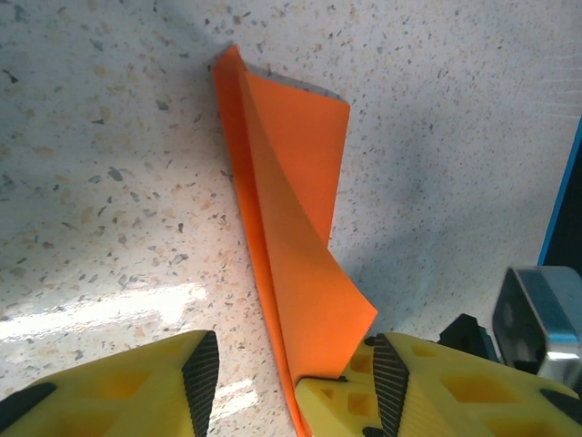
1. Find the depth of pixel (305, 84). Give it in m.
Pixel (305, 84) sits about 0.150 metres away.
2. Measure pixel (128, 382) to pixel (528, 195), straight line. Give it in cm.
Estimated: 45.7 centimetres.
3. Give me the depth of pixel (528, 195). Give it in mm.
Approximately 404 millimetres.
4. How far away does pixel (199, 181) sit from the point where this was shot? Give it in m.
Approximately 0.129 metres.
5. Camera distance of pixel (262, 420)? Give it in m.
Its depth is about 0.188 metres.
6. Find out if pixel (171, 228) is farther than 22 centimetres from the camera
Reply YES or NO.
NO
